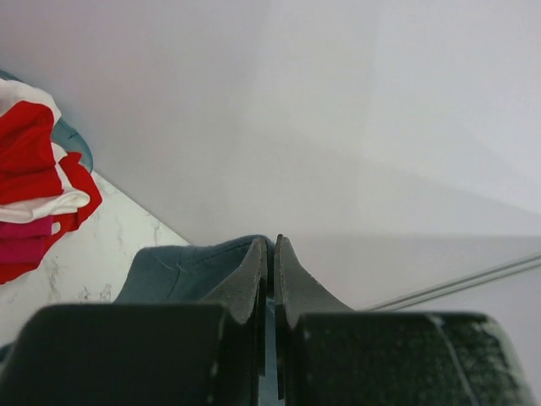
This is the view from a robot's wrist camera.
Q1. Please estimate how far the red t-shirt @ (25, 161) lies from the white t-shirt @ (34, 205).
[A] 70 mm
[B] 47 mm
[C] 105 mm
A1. A

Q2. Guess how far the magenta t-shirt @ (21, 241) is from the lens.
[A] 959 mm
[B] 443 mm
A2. B

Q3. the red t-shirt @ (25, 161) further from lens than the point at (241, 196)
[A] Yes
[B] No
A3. B

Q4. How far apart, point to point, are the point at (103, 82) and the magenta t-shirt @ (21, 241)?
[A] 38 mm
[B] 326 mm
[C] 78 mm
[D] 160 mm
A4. B

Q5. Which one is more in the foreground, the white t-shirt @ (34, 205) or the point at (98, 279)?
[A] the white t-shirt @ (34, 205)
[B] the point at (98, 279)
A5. A

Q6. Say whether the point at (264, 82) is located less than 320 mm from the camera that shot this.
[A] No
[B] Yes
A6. A

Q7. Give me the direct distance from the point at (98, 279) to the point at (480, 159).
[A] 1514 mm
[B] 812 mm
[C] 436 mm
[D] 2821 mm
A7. B

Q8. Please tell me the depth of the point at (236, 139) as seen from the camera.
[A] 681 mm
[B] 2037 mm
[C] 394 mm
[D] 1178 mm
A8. A

